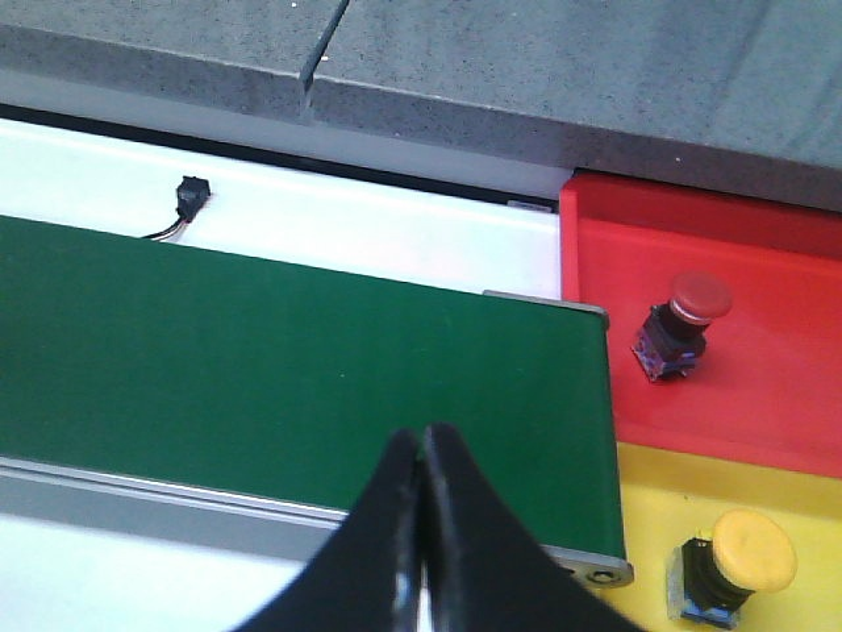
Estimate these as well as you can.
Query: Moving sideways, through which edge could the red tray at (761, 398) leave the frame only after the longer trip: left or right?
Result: Left.
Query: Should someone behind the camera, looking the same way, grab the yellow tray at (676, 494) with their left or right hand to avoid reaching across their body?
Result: Right.
